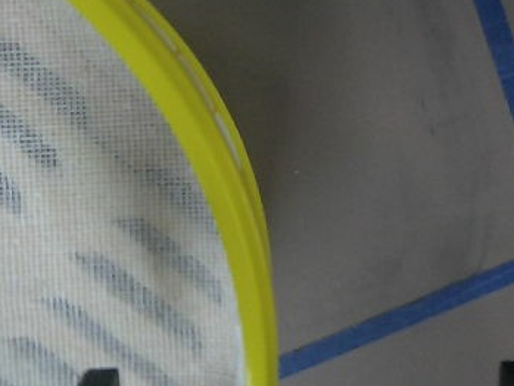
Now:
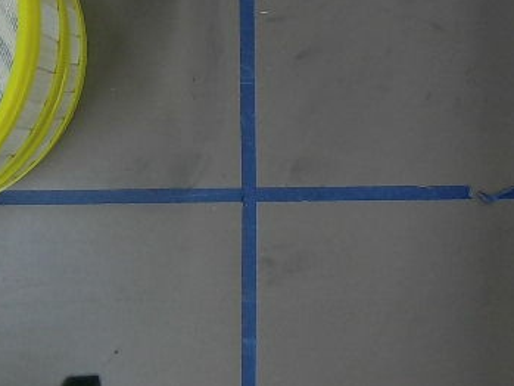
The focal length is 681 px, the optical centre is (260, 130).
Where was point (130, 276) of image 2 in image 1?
out of view
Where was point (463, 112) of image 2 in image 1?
out of view
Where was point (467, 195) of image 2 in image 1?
out of view
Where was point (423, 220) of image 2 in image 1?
out of view
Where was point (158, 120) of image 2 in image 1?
[387, 191]
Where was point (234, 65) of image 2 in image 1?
[482, 53]
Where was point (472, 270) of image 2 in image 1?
out of view
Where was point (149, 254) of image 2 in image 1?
out of view
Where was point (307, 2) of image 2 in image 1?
out of view
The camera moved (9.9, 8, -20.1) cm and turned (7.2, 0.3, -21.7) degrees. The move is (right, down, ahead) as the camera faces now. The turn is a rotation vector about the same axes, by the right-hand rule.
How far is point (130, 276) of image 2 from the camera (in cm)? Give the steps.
Same point in image 1: out of view, so can't triangulate
Depth by eye ≈ 46.7 cm
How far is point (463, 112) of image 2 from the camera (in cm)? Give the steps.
Same point in image 1: out of view, so can't triangulate
Depth by eye ≈ 46.7 cm
